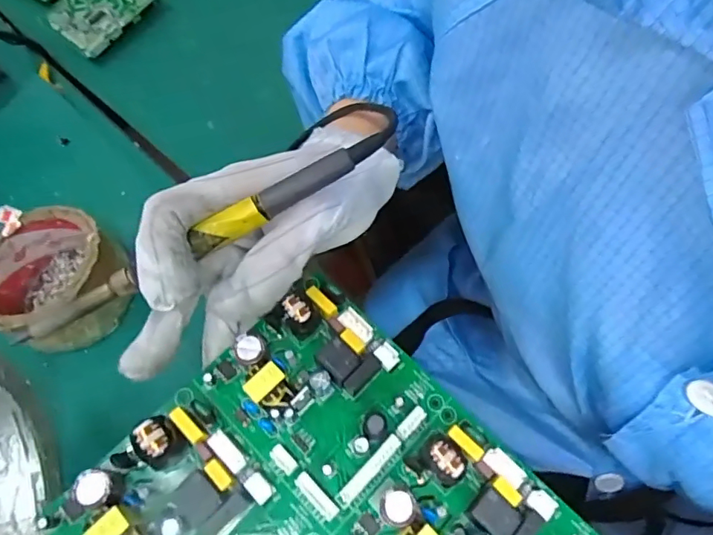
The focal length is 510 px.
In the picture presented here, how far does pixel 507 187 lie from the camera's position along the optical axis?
258 millimetres

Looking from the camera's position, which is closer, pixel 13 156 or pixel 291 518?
pixel 291 518

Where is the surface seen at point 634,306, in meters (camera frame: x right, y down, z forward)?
(0.125, 0.017, 0.225)

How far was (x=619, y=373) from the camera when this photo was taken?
24.4 cm

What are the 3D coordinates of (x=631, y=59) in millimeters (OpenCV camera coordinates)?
(104, -79, 187)

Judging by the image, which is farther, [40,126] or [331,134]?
[40,126]

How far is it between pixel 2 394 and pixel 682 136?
0.358 m

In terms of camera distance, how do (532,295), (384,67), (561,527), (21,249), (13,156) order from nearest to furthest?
(561,527), (532,295), (384,67), (21,249), (13,156)

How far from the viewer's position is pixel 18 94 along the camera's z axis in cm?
47.1

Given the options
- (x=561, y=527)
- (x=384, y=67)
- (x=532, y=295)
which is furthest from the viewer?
(x=384, y=67)

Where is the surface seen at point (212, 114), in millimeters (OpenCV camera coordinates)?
(-130, -139, 466)

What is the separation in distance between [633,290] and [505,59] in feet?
0.398

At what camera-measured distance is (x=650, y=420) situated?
24.3 centimetres

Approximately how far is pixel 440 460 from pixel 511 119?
16.3 cm

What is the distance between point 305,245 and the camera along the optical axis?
245mm

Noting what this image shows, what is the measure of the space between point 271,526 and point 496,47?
242 millimetres

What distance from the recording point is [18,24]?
0.537 m

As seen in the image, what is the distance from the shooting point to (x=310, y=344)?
26.5cm

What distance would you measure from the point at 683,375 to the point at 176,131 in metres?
0.425

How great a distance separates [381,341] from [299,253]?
2.51 inches

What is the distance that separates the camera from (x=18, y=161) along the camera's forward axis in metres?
0.446

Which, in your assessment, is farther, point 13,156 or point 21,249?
point 13,156

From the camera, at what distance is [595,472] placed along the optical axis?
0.378 m
